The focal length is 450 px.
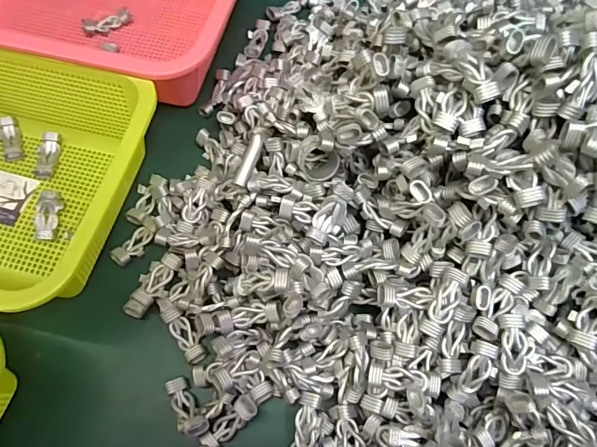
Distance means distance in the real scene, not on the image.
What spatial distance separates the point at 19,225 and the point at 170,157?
13.0 cm

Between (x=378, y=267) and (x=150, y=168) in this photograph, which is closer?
(x=378, y=267)

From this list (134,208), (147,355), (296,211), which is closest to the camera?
(296,211)

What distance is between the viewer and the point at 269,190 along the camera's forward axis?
322 mm

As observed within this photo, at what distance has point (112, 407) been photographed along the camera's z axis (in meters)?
0.32

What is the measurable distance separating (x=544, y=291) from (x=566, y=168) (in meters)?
0.09

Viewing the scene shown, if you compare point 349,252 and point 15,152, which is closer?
point 349,252

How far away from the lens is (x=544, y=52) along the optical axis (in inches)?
9.68

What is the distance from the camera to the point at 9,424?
30.1 centimetres

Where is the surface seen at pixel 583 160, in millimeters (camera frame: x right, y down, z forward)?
(159, -34, 246)

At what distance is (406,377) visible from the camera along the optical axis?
0.28m

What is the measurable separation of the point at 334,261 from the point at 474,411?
0.14 m

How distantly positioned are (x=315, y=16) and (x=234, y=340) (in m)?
0.30

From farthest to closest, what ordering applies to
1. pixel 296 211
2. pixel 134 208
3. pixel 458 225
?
pixel 134 208 > pixel 296 211 > pixel 458 225

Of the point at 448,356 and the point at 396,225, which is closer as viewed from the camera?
the point at 448,356

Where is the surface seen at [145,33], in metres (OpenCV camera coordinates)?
(-0.149, -0.184, 0.451)

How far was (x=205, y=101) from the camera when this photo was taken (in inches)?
16.28

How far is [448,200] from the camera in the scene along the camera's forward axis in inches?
10.83

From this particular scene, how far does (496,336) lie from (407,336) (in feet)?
0.18

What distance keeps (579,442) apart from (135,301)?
0.30 m

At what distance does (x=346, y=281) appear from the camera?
292 millimetres

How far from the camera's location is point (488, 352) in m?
0.27

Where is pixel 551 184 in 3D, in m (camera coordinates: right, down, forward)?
(0.143, -0.022, 0.250)
